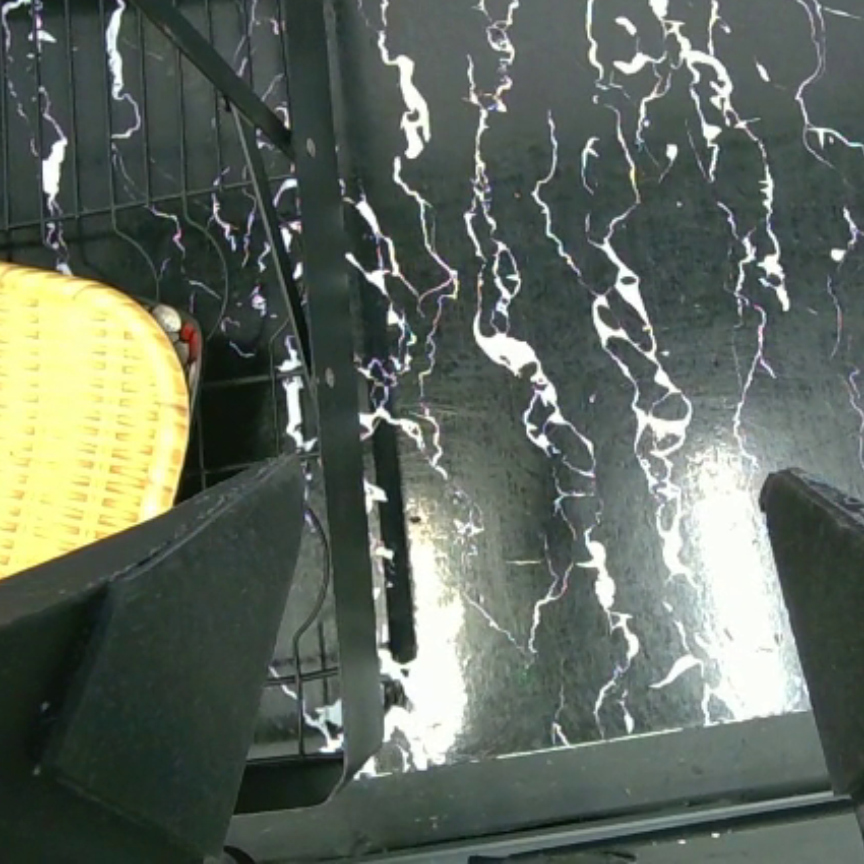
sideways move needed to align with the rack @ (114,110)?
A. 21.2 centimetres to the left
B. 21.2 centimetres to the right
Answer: A. 21.2 centimetres to the left
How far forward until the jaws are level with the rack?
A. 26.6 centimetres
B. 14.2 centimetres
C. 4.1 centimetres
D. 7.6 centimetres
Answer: A. 26.6 centimetres
